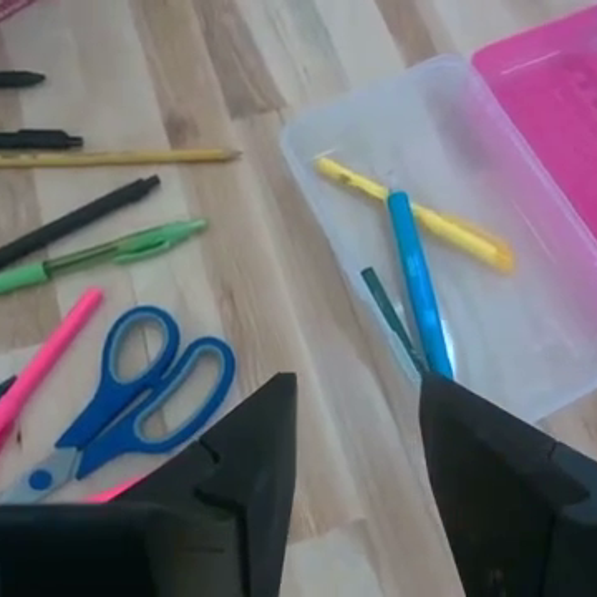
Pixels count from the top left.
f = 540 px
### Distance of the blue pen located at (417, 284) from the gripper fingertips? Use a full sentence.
The blue pen located at (417, 284) lies roughly 21.1 cm from the fingertips.

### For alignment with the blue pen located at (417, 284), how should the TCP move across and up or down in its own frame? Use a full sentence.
In the gripper frame, pointing the fingers straight at the blue pen located at (417, 284) calls for a shift of 5.2 cm to the right and 4.4 cm down.

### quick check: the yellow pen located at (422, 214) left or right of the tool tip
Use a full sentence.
To bring the tool in line with the yellow pen located at (422, 214), nudge it right.

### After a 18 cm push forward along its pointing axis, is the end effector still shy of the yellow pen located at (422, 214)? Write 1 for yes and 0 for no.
1

